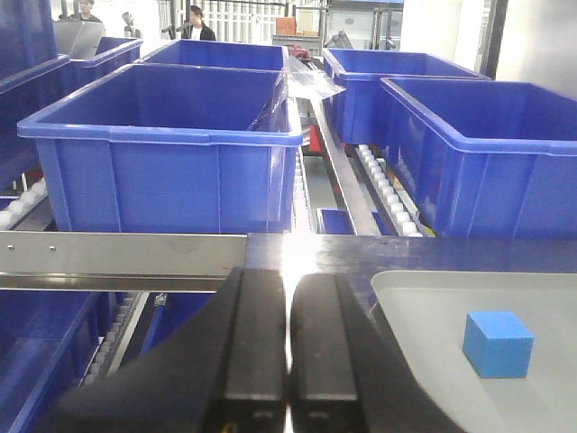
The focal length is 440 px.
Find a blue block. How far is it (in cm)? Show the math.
Location: (498, 345)
Edges: (498, 311), (498, 377)
Size in pixels = 377 − 311 = 66 px
Actual size ≈ 4.8 cm
Depth = focal length × actual size ÷ size in pixels = 440 × 4.8 ÷ 66 = 32.0 cm
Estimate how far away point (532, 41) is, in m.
1.202
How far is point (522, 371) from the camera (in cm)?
32.9
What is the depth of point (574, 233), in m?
0.625
